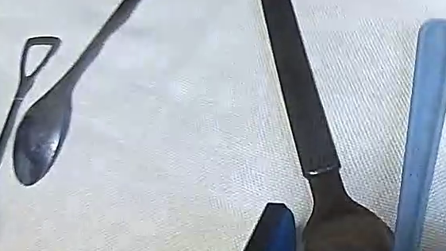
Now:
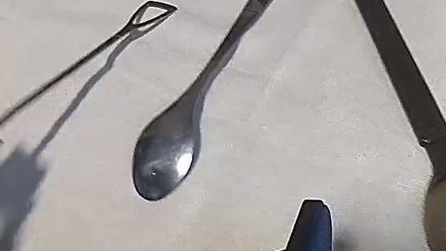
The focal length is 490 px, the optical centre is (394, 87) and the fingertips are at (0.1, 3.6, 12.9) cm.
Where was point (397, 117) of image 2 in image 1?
[286, 142]
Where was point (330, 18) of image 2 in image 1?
[232, 22]
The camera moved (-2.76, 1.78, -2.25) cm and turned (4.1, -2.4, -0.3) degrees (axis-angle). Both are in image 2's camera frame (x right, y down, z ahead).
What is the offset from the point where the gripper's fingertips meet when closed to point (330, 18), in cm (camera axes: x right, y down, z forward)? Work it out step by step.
In image 1: (232, 22)
Lens distortion: small
With the camera's turn undone = (232, 22) rotated by (-4.1, 2.4, 0.3) degrees = (256, 57)
Shift in x = 256 - 330 = -74 px
Pixels from centre = 256 - 394 = -138 px
Depth = (focal length * move right - pixels from centre * move ahead) / shift = (490 * (-2.76) - (-138) * (-2.25)) / (-74) = (-1352.4 - 310.5) / (-74) = -1662.9 / (-74) = 22.5 cm
Right of the camera = (x - centre x) * depth / focal length = (330 - 394) * 22.5 / 490 = -2.9 cm
Down from the camera = (y - centre y) * depth / focal length = (18 - 87) * 22.5 / 490 = -3.2 cm
Offset = (right, down, depth) - fingertips = (-2.9, -3.2, 22.5) - (0.1, 3.6, 12.9) = (-3.0, -6.8, 9.6) cm
Would closing now pinch that exact spot? no
